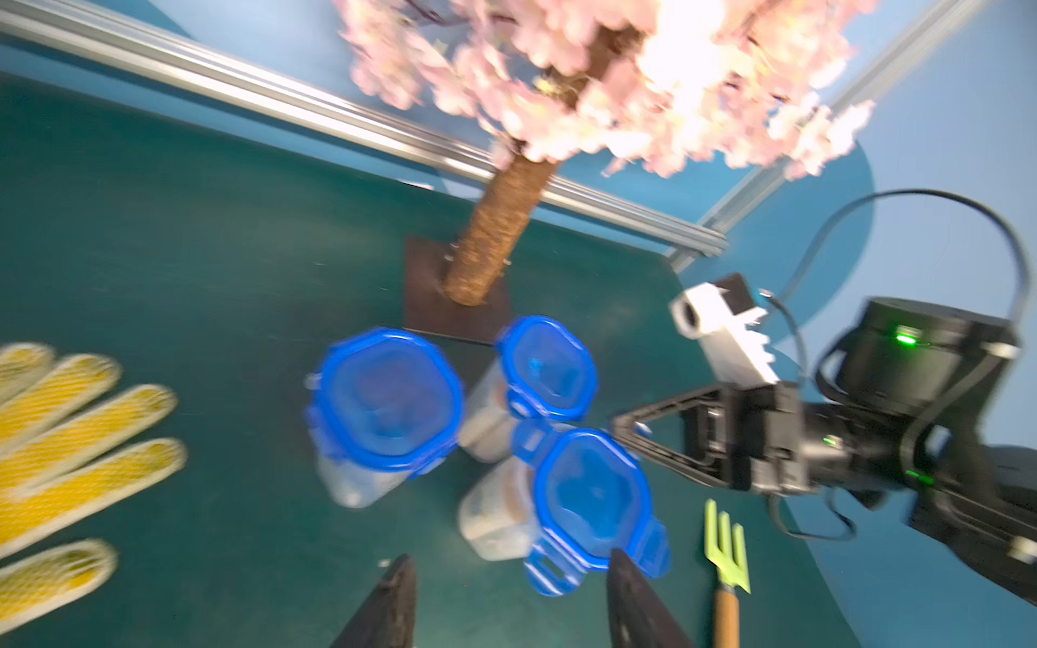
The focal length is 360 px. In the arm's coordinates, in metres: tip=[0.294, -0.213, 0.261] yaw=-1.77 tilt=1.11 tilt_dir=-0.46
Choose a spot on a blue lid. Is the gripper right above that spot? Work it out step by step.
Blue lid: pixel (545, 360)
Spot straight below the gripper: (361, 592)
Error right in the picture: about 0.088 m
Error up in the picture: about 0.141 m
Picture right, in the arm's axes = (cos(yaw), sin(yaw)) = (cos(-1.77), sin(-1.77)) = (-0.198, -0.980)
Picture up, in the arm's axes = (-sin(yaw), cos(yaw)) = (0.980, -0.198)
Move = error right * picture right + error up * picture up = 0.088 * (-0.198, -0.980) + 0.141 * (0.980, -0.198) = (0.121, -0.114) m
Target = tip + move = (0.294, -0.213) + (0.121, -0.114) = (0.415, -0.327) m
Distance to move = sqrt(0.121^2 + (-0.114)^2) = 0.166 m
Lined up (within 0.02 m)? 0.166 >= 0.02, so no
